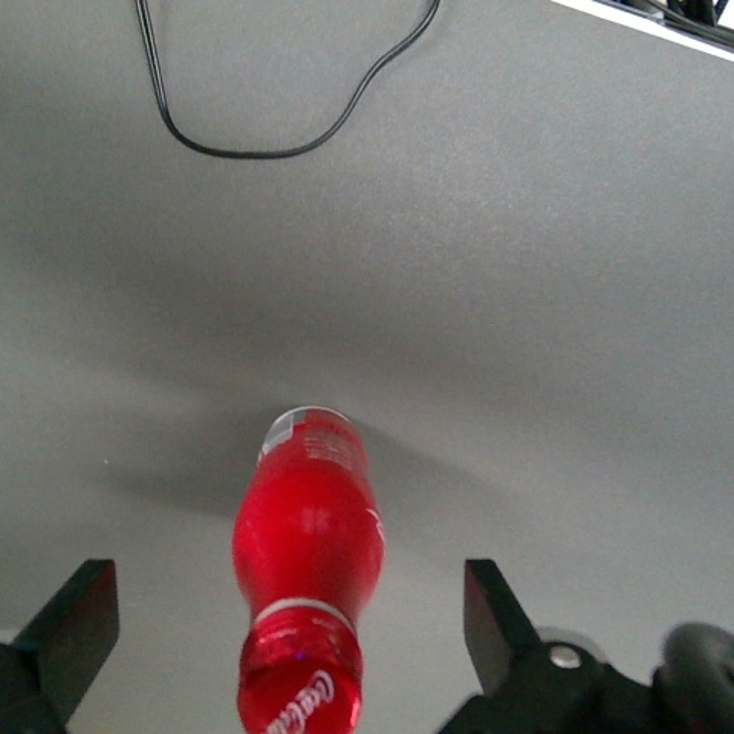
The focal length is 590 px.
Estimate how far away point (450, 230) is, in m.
0.288
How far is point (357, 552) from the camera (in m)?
0.169
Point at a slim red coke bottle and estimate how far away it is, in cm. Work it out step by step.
Location: (308, 542)
Edges: (236, 570), (379, 570)
Size in the image = 379 - 236 = 143 px
Physical size ≈ 4.3 cm
Depth = focal length * physical size / size in the image = 590 * 4.3 / 143 = 17.7 cm
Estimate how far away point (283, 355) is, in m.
0.295
